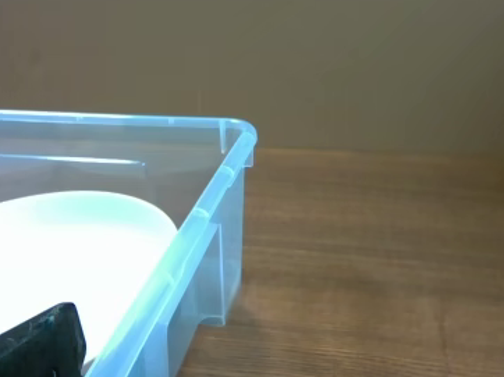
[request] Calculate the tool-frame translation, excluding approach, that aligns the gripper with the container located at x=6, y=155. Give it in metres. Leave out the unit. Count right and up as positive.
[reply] (-0.264, -0.084)
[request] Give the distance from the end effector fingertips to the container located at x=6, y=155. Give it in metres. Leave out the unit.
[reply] 0.393
